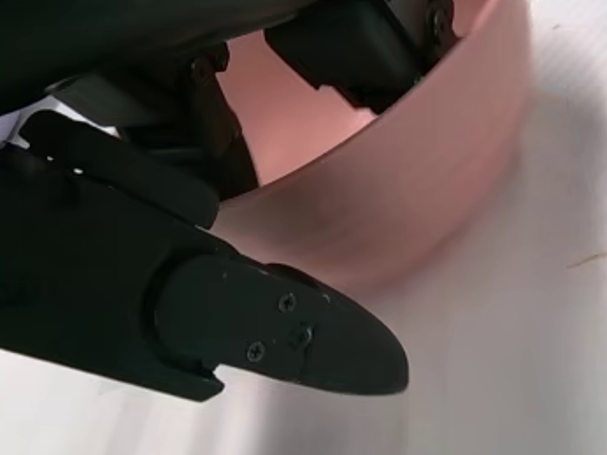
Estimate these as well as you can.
Which object has the greater depth, the point at (530, 357) or the point at (520, 181)? Answer in a sentence.
Answer: It's the point at (520, 181).
Which object has the greater depth, the point at (141, 441) or the point at (439, 382)? Answer in a sentence.
Answer: It's the point at (141, 441).
Which object has the greater depth, the point at (293, 157) or the point at (290, 194)? Answer in a sentence.
Answer: It's the point at (293, 157).
The point at (297, 399) — depth? Tell me briefly.
Answer: Approximately 17.6 cm.
